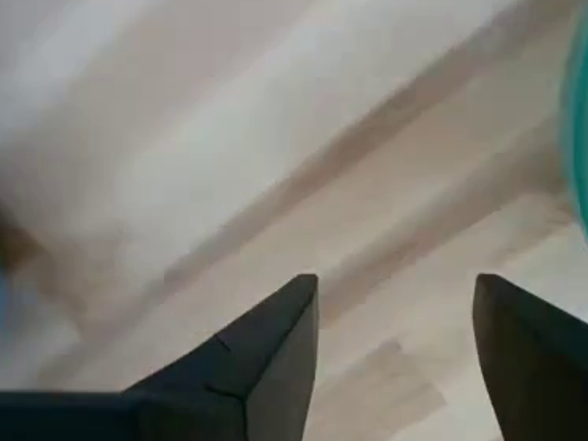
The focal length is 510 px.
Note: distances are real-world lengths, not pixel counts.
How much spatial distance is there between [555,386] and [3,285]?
25.2cm

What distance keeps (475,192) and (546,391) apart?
0.458 ft

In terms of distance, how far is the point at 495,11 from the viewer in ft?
0.579

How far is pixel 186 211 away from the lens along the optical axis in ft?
0.734

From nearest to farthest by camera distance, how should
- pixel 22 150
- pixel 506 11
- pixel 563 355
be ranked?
pixel 563 355 → pixel 506 11 → pixel 22 150

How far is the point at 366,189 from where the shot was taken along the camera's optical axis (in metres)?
0.207

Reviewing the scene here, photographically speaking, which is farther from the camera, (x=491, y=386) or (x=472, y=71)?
(x=472, y=71)

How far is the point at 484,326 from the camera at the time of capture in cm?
9.4

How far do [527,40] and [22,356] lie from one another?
270 millimetres

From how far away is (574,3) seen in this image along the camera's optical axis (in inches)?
6.73

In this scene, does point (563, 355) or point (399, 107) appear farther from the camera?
point (399, 107)

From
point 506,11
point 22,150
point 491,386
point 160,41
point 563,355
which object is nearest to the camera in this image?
point 563,355

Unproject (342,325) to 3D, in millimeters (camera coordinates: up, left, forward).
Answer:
(-47, -23, 231)

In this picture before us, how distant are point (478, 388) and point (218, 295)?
0.127 meters

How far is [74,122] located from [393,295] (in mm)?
152

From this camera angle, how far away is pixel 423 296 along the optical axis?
8.63 inches

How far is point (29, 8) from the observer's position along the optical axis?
205 mm

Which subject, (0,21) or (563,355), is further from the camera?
(0,21)

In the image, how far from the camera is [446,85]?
18.8cm

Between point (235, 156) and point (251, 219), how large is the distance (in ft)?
0.091

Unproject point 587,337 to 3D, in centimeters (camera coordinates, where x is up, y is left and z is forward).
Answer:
(-1.7, -4.3, 7.1)

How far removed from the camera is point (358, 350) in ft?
0.766

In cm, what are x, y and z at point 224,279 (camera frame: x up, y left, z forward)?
(-2.6, 3.0, 23.2)
